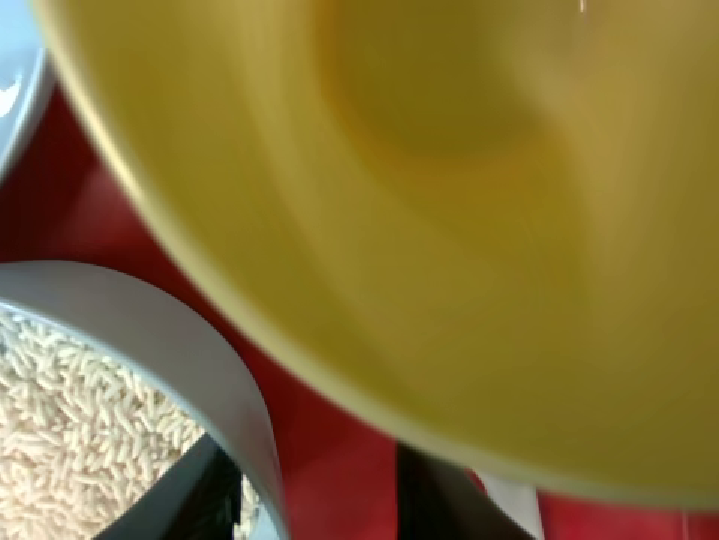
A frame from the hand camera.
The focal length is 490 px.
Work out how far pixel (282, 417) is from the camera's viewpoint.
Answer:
The camera is 12.6 centimetres from pixel (282, 417).
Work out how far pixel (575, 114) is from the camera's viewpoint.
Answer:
The camera is 10.2 centimetres from pixel (575, 114).
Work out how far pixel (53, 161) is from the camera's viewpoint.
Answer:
The camera is 10.3 centimetres from pixel (53, 161).
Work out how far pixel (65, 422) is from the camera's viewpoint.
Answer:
The camera is 11.5 centimetres from pixel (65, 422).
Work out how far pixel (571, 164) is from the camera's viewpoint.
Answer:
The camera is 10.5 centimetres from pixel (571, 164).
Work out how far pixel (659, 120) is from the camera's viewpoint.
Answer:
The camera is 10.1 centimetres from pixel (659, 120).
